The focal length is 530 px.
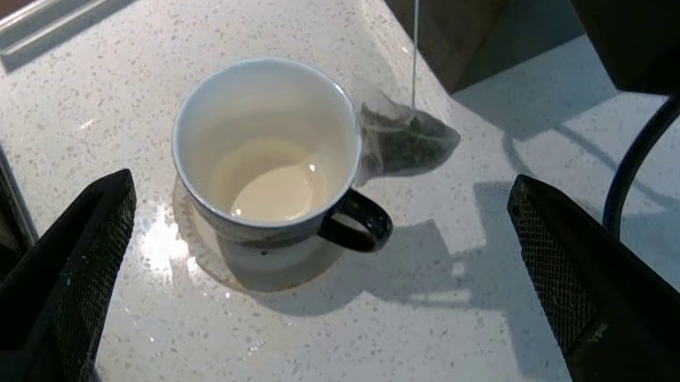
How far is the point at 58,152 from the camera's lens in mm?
335

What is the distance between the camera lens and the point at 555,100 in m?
0.41

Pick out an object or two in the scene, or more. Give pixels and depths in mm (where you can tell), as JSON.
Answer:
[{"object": "bench", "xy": [329, 373], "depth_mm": 311}, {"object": "tea bag string", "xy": [416, 6]}, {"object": "small handle", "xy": [359, 220], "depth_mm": 267}, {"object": "cup", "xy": [268, 148], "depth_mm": 321}]

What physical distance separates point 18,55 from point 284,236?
24.7 centimetres

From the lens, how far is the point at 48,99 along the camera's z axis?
1.137 ft

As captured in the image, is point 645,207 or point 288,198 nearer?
point 288,198

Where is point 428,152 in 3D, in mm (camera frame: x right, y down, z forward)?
(59, -25, 374)

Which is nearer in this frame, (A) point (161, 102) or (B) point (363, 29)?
(A) point (161, 102)

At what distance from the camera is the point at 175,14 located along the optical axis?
1.262ft

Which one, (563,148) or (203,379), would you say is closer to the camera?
(203,379)

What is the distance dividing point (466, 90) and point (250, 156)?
0.17 metres

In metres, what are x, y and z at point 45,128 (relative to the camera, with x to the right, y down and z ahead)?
(-0.198, -0.042, 0.339)

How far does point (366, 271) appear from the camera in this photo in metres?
0.34

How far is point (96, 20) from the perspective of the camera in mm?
373

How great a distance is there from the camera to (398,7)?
0.40 meters

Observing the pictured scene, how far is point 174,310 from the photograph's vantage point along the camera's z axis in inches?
12.23

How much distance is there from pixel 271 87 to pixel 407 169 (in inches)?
5.06

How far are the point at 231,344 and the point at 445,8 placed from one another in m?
0.24
